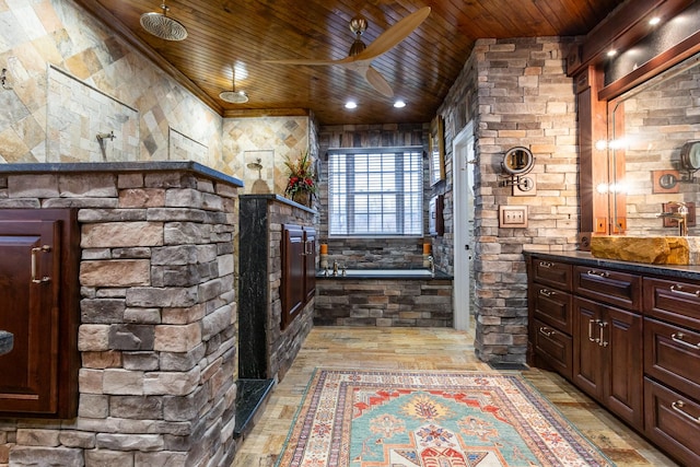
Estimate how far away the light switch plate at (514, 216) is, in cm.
303.9
